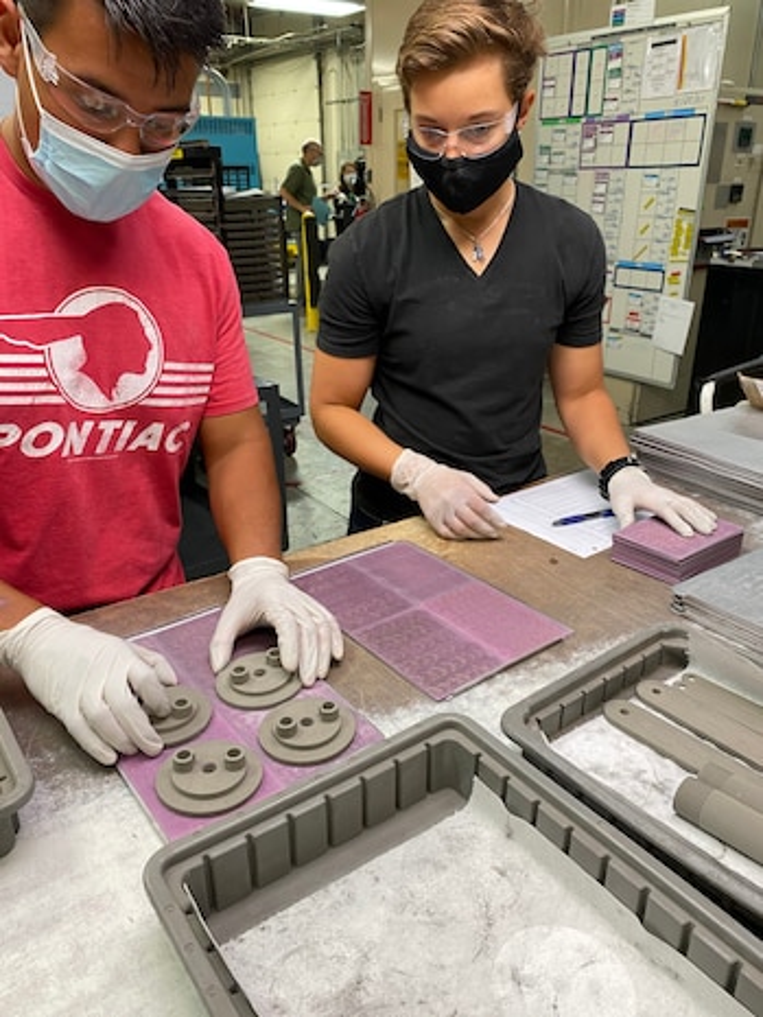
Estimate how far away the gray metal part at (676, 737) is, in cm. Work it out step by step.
Edge pixels: (621, 699), (750, 772)
True size ≈ 14.8 cm
Size in the image = sqrt((750 - 621)^2 + (772 - 699)^2) = 148 px
Focal length ≈ 770 px
Distance from the camera = focal length * true size / size in the image = 770 * 14.8 / 148 = 77.0 cm
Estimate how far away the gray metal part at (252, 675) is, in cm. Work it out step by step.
Edge pixels: (219, 698), (282, 667)
True size ≈ 7.9 cm
Size in the image = sqrt((282 - 219)^2 + (698 - 667)^2) = 70 px
Distance from the camera = focal length * true size / size in the image = 770 * 7.9 / 70 = 86.9 cm
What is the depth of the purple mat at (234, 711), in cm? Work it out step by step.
Edge pixels: (135, 798), (339, 693)
True size ≈ 23.7 cm
Size in the image = sqrt((339 - 135)^2 + (798 - 693)^2) = 229 px
Distance from the camera = focal length * true size / size in the image = 770 * 23.7 / 229 = 79.7 cm
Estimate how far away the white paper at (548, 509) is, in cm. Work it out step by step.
Edge pixels: (503, 521), (597, 485)
True size ≈ 17.6 cm
Size in the image = sqrt((597 - 503)^2 + (521 - 485)^2) = 101 px
Distance from the camera = focal length * true size / size in the image = 770 * 17.6 / 101 = 134.2 cm
